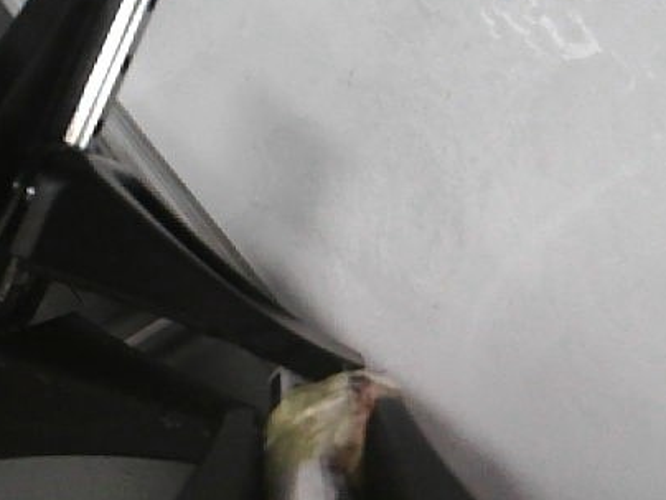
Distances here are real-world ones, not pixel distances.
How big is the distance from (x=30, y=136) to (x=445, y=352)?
12.8cm

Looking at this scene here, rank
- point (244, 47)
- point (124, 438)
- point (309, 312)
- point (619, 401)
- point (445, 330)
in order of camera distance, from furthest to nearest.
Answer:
point (244, 47), point (309, 312), point (445, 330), point (619, 401), point (124, 438)

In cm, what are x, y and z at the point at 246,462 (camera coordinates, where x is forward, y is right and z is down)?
(9.4, -1.0, 2.5)

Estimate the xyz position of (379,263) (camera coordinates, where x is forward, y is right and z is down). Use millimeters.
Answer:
(246, 14, 4)

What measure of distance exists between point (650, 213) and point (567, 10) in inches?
2.16

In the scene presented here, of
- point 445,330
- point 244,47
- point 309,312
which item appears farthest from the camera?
point 244,47

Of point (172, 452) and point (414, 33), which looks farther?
point (414, 33)

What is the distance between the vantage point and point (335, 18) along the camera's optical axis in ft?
0.851

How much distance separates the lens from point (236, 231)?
29.6 centimetres

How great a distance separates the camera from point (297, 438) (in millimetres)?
111

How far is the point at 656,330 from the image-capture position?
18.5 cm

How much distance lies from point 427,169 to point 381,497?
0.498 feet

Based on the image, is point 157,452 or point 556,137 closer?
point 157,452

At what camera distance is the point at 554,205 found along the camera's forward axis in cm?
20.4

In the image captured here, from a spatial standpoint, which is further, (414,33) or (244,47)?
(244,47)

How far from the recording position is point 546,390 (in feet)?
0.673

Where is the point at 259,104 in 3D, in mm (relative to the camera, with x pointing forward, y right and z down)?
(288, -26, -52)

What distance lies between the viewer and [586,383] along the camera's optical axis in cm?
19.8

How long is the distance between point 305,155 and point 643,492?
0.144m

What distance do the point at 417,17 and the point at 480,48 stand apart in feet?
0.082

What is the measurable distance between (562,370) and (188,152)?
17.9 centimetres

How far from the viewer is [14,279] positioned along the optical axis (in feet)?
0.491

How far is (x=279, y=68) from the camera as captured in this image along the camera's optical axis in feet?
0.919
